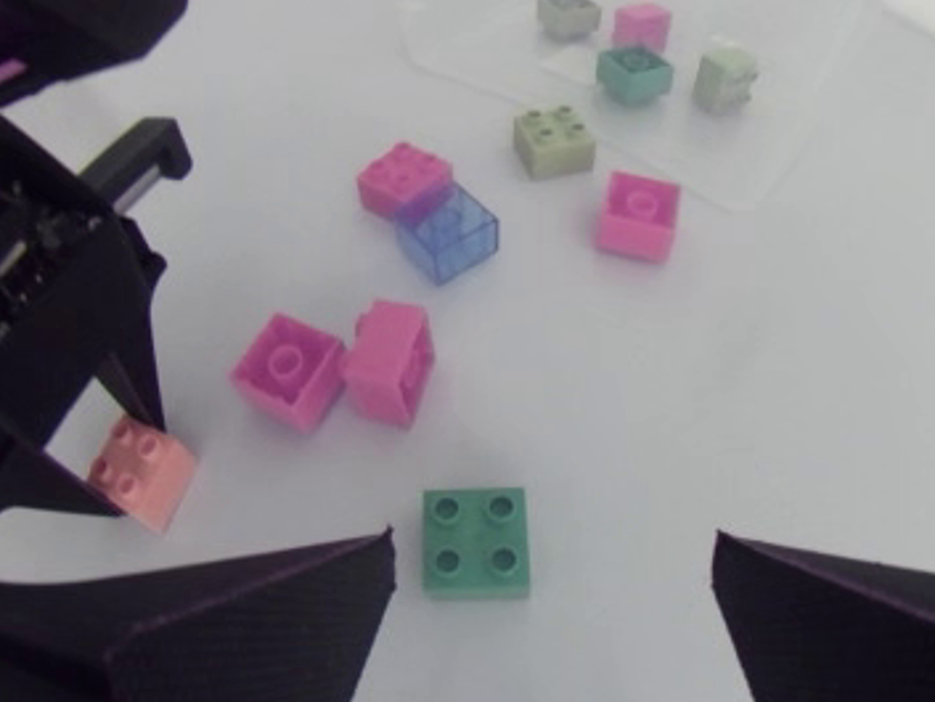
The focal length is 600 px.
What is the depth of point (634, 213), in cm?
24.3
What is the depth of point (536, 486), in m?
0.202
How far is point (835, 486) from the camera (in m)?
0.209
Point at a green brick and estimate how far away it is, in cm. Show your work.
Location: (475, 536)
Opposite edges: (422, 543), (528, 543)
Apparent size = 528 − 422 = 106 px
Actual size ≈ 3.1 cm
Distance = focal length × actual size ÷ apparent size = 600 × 3.1 ÷ 106 = 17.5 cm
